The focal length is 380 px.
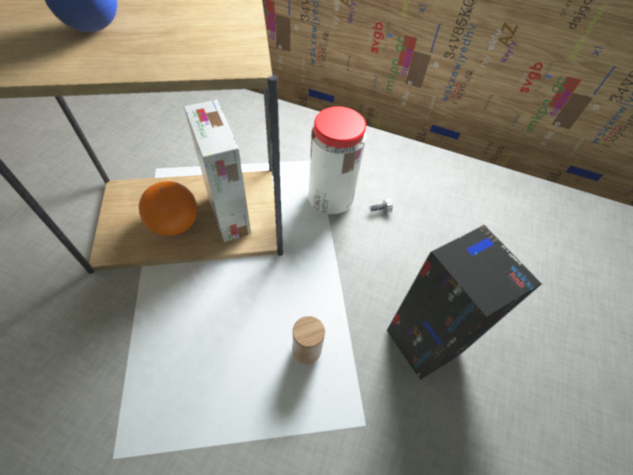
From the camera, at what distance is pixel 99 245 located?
1.767 feet

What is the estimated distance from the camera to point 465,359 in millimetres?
485

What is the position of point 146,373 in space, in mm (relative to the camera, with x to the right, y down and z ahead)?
(-201, 161, 454)

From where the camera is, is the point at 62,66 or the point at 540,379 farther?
the point at 540,379

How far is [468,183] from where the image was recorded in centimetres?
66.1

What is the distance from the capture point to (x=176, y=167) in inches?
25.37

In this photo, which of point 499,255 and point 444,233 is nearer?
point 499,255

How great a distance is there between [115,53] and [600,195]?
852 mm

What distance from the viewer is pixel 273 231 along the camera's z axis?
56.8 centimetres

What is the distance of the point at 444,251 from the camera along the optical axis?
343mm

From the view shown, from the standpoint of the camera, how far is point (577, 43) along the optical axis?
0.580 metres

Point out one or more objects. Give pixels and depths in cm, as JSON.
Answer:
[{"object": "box", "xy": [220, 168], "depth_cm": 43.8}, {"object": "cylinder", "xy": [308, 339], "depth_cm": 42.4}, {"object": "jar", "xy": [335, 158], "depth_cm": 50.1}]

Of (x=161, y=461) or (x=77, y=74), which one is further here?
(x=161, y=461)

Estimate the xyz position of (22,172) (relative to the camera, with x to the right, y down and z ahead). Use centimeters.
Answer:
(-47.6, -10.6, 62.0)

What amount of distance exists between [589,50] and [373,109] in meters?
0.371

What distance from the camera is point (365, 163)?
674 millimetres

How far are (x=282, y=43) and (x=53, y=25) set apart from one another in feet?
1.602

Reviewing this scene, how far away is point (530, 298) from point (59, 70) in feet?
1.979
